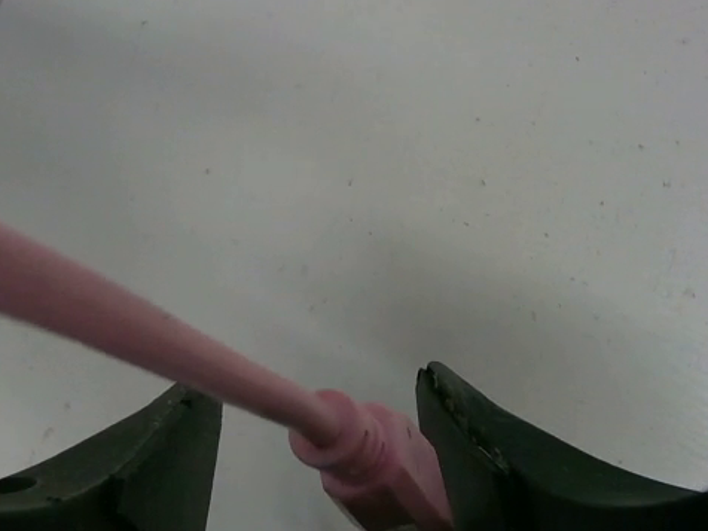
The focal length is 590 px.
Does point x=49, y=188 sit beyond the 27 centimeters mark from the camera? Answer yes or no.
Yes
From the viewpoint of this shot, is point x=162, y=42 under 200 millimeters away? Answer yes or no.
No
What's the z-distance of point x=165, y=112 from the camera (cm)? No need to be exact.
About 33 centimeters
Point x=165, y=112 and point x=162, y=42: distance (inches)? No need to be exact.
About 2 inches
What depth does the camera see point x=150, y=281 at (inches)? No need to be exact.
About 12 inches
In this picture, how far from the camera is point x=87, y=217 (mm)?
About 342 millimeters
